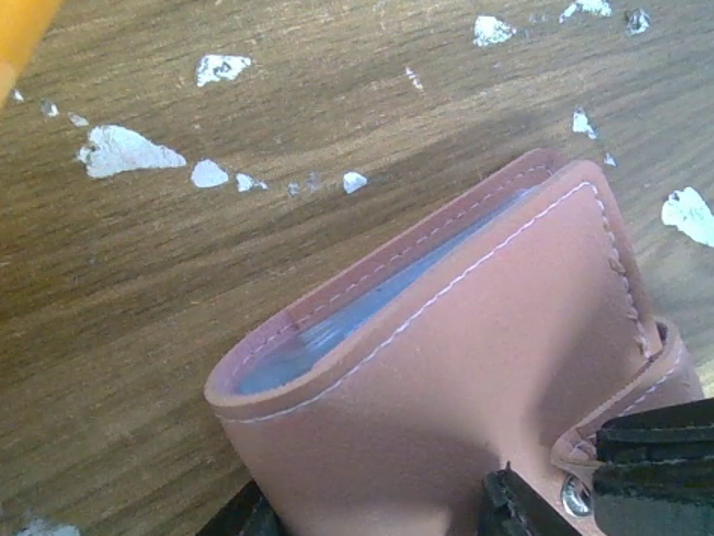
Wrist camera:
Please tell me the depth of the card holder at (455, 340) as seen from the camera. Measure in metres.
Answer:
0.085 metres
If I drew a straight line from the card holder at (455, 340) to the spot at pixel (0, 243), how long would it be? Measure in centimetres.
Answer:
6.4 centimetres
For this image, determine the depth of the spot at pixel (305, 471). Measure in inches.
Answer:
3.1 inches
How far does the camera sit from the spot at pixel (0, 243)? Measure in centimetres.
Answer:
8.2 centimetres
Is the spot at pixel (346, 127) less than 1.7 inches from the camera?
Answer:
No
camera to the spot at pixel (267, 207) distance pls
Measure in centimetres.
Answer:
9.5 centimetres
